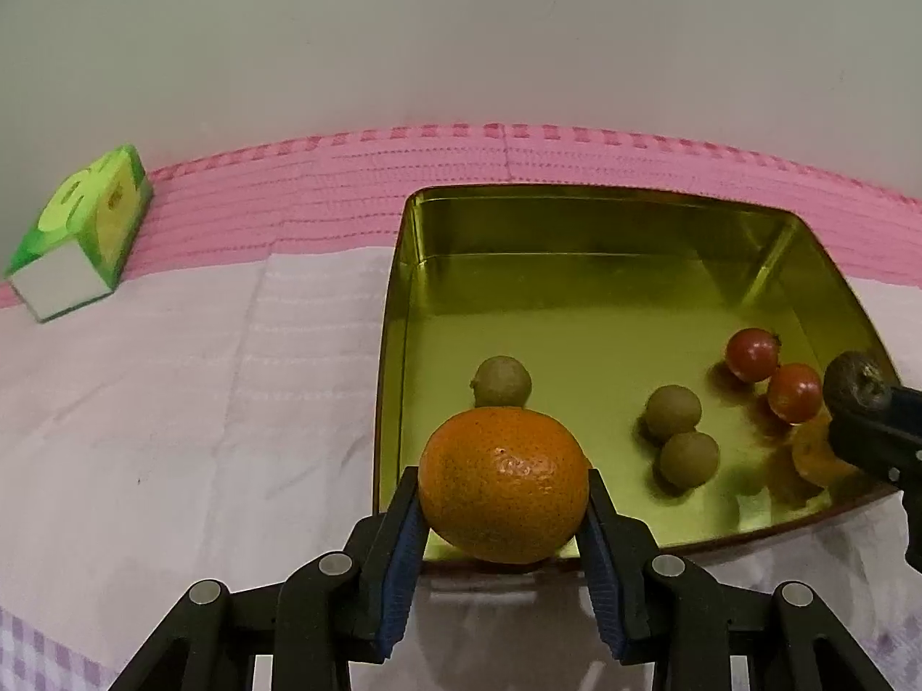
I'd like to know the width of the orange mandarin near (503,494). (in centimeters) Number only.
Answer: 3.8
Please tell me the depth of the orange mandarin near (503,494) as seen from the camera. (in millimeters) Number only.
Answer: 91
